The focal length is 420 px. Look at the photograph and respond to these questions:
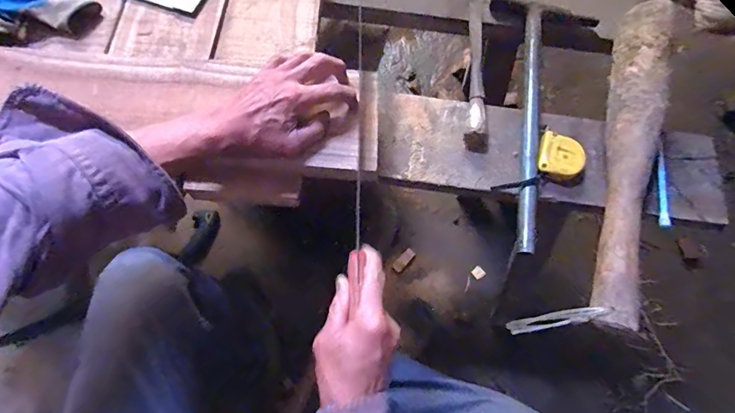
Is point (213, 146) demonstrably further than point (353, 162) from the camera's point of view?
No

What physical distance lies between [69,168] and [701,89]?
150.8 cm

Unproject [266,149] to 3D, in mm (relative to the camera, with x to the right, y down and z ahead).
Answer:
(-109, -62, 457)

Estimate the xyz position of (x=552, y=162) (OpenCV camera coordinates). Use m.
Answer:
(0.238, -0.057, 0.556)

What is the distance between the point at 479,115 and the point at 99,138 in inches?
17.43

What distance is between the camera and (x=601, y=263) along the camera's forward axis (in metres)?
0.491

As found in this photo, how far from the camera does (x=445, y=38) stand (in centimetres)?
123.5

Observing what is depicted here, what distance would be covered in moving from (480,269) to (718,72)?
900 millimetres

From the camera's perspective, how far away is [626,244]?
0.488 metres

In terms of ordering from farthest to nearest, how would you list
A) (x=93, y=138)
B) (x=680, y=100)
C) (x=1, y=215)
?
(x=680, y=100) → (x=93, y=138) → (x=1, y=215)

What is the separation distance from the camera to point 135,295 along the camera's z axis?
19.42 inches

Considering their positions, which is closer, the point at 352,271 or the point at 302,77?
the point at 352,271

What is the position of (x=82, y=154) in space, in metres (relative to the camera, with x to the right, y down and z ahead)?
(-0.226, -0.041, 0.330)

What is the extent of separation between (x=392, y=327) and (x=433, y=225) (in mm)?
666

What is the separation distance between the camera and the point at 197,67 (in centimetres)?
51.4

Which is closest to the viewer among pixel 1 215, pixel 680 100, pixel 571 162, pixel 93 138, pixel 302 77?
pixel 1 215

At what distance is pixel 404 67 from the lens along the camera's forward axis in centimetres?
123.2

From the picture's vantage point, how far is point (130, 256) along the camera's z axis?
48.8cm

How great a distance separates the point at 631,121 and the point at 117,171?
1.876 feet

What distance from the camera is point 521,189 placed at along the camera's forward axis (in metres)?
0.538

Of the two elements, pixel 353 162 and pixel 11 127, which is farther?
pixel 353 162

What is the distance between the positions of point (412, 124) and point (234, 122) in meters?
0.247

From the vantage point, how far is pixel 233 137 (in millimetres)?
438
